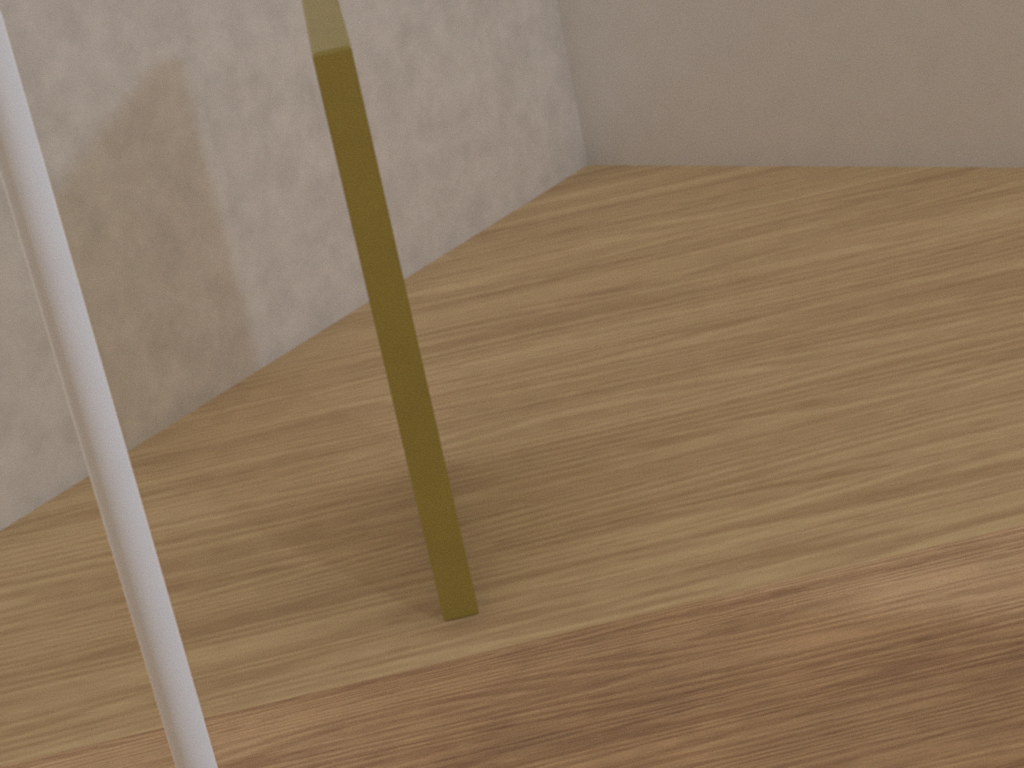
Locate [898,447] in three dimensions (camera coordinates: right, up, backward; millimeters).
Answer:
(543, -89, -2959)

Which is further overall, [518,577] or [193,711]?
[518,577]

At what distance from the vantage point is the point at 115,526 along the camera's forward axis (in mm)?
454

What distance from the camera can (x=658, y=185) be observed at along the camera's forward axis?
4325mm

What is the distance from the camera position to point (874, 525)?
108.48 inches

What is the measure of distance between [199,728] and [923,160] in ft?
12.33

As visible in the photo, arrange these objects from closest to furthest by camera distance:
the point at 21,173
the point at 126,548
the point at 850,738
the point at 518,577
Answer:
the point at 21,173
the point at 126,548
the point at 850,738
the point at 518,577

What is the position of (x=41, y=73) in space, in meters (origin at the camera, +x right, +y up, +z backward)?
(-0.741, 0.489, -3.317)

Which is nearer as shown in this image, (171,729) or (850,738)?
(171,729)

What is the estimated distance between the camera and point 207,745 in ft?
1.57

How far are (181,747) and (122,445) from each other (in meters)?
0.07

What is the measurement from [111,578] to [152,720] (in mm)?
459

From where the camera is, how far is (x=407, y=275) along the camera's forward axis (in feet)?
13.41

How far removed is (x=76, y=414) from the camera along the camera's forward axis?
1.460 feet

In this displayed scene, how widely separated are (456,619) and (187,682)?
2281mm

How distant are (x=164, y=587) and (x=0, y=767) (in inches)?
13.74

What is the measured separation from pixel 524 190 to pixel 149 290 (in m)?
1.08

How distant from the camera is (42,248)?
431mm

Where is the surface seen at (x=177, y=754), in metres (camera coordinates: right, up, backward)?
(-0.076, -0.084, -0.476)

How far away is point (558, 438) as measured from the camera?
3221 mm

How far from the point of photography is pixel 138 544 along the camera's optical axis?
17.97 inches

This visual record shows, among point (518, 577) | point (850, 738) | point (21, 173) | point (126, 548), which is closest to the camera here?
point (21, 173)
